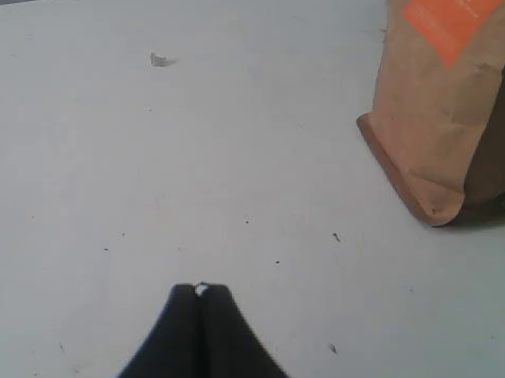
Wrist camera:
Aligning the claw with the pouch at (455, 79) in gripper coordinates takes 13.4 centimetres to the right and 2.7 centimetres up.
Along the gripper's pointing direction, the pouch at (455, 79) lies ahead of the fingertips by 17.2 centimetres.
